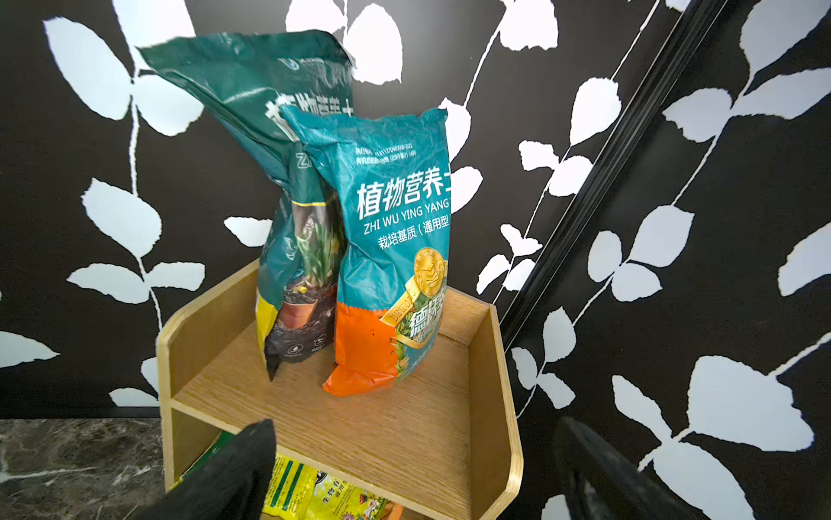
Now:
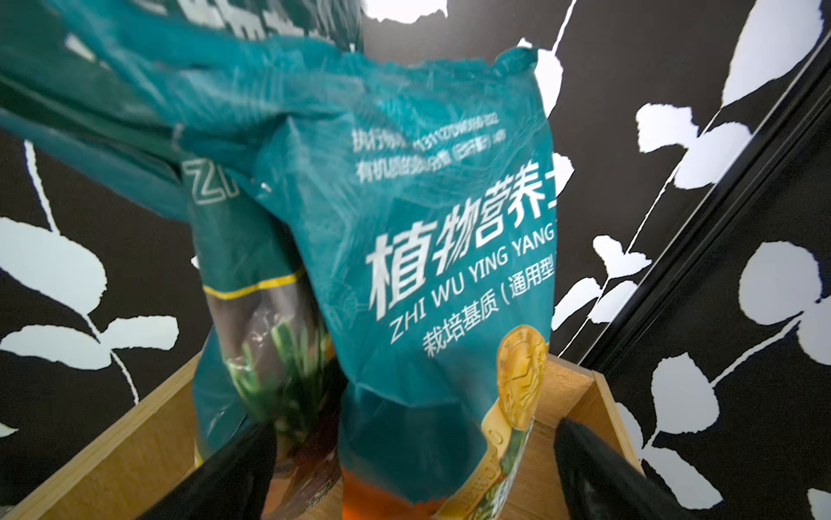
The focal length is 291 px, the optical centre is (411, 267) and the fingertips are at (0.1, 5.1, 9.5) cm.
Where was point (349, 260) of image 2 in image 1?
[351, 190]
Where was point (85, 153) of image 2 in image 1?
[258, 150]
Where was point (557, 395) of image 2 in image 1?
[468, 320]
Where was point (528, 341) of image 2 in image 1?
[432, 255]
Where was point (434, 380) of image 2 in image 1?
[382, 256]
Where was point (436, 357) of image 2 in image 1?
[384, 249]
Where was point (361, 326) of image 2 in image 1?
[353, 218]
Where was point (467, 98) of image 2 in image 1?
[398, 136]
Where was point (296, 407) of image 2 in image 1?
[320, 265]
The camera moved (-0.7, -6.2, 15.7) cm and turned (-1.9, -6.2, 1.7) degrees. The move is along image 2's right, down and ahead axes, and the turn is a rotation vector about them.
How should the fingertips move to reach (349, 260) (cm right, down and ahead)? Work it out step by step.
Match in image 1: (351, 190)
Lens distortion: small, but non-square pixels can throw off triangulation
Estimated depth ≈ 8.0 cm
Right of the camera = (x − centre x) × depth / focal length = (349 − 411) × 8.0 / 291 = -1.7 cm
Down from the camera = (y − centre y) × depth / focal length = (260 − 267) × 8.0 / 291 = -0.2 cm
From the fingertips = (right, down, depth) − fingertips = (-1.7, -0.2, 8.0) − (0.1, 5.1, 9.5) = (-1.8, -5.3, -1.5) cm
Would closing now pinch that exact spot? no
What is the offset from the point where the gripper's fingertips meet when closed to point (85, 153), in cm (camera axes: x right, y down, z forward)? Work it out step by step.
Match in image 1: (258, 150)
Lens distortion: small
Corrected for the turn = (258, 150) rotated by (1.9, 6.2, -1.7) degrees = (291, 149)
Disparity in x = 291 − 85 = 206 px
Pixels from centre = 291 − 411 = -120 px
Depth = (focal length × move right − pixels from centre × move ahead) / disparity = (291 × (-0.7) − (-120) × 15.7) / 206 = (-203.7 − (-1884)) / 206 = 1680.3 / 206 = 8.2 cm
Right of the camera ≈ -9.2 cm
Down from the camera ≈ -3.0 cm
From the fingertips = (right, down, depth) − fingertips = (-9.2, -3.0, 8.2) − (0.1, 5.1, 9.5) = (-9.3, -8.1, -1.3) cm
Would closing now pinch that exact spot? no
